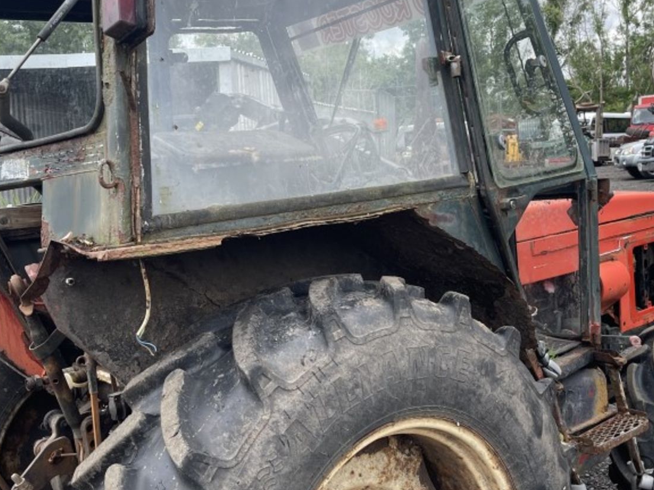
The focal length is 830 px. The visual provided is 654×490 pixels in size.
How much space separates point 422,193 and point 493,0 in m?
0.76

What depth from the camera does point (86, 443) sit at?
7.51 feet

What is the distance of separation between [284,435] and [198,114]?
0.76 m

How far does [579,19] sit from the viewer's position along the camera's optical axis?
3718cm

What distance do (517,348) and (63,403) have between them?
1273 mm

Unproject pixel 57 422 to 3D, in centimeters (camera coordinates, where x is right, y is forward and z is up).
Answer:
(-82, 251, -54)

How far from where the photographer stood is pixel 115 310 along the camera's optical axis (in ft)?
6.48

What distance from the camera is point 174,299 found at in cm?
203

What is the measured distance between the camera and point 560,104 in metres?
2.93

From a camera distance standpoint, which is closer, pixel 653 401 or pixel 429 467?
pixel 429 467

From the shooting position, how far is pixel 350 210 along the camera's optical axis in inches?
83.1

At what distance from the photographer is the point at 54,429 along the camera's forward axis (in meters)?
2.46

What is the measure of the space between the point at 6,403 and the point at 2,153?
0.97 m

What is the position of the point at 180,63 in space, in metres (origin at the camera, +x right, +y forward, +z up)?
(-0.33, 1.90, 0.41)

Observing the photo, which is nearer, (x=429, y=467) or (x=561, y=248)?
(x=429, y=467)

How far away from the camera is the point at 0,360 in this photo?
8.39 feet

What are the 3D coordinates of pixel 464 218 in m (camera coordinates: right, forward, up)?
(0.40, 2.43, 0.08)

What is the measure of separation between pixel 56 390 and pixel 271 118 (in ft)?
3.16

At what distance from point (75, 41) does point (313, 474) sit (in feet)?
4.10

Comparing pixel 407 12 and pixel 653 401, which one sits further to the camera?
pixel 653 401

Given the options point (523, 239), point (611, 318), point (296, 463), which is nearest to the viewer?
point (296, 463)

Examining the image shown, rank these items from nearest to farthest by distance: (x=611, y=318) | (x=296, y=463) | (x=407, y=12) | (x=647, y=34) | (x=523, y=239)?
(x=296, y=463), (x=407, y=12), (x=523, y=239), (x=611, y=318), (x=647, y=34)

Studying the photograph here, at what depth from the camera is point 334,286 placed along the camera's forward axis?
1960mm
